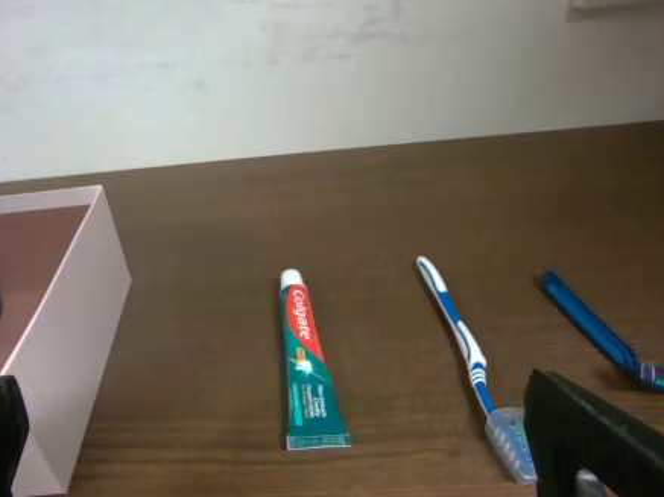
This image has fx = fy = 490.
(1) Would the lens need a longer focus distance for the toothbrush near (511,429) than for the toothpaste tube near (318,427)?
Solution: no
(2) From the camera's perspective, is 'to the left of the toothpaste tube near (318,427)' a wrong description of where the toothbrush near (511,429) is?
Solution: yes
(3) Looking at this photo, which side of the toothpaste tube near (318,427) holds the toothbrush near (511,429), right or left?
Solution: right
